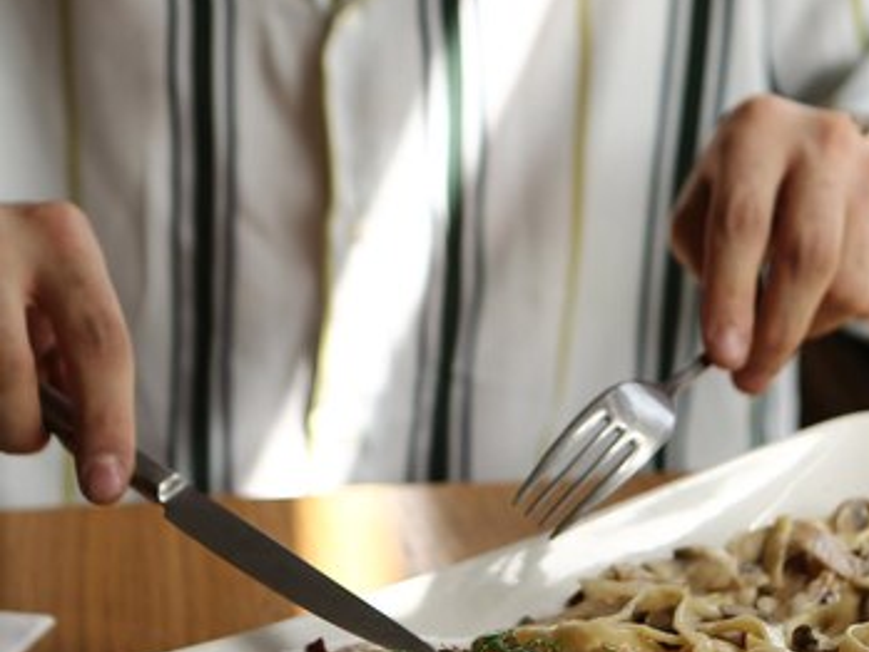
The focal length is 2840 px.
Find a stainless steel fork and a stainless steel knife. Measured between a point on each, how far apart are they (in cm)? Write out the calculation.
Stainless steel fork: at (603, 449), depth ≈ 84.6 cm
Stainless steel knife: at (245, 543), depth ≈ 77.8 cm
Gap across the image ≈ 9.8 cm
Depth gap = 84.6 − 77.8 = 6.8 cm
Total distance = √(gap across the image² + depth gap²) = √(9.8² + 6.8²) = 11.9 cm
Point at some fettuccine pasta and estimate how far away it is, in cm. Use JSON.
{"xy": [795, 628], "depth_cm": 79.3}
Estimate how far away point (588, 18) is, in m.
1.112
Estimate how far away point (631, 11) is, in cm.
111.1
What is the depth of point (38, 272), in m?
0.792
